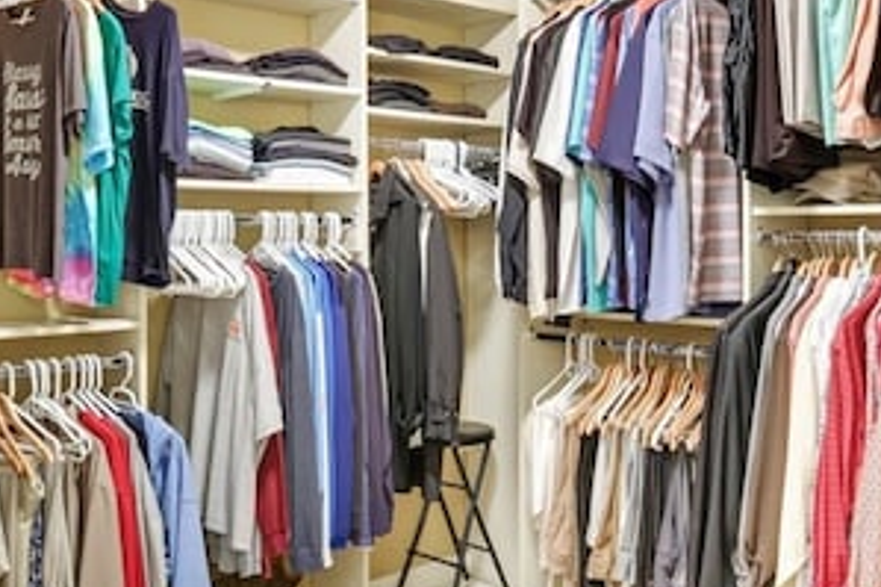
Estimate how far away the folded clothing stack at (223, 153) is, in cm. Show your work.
Edges: (185, 149), (254, 149)
Real span ≈ 20.7 cm
Span in the image = 254 - 185 = 69 px
Focal length ≈ 970 px
Distance = focal length · real span / span in the image = 970 · 20.7 / 69 = 291.0 cm
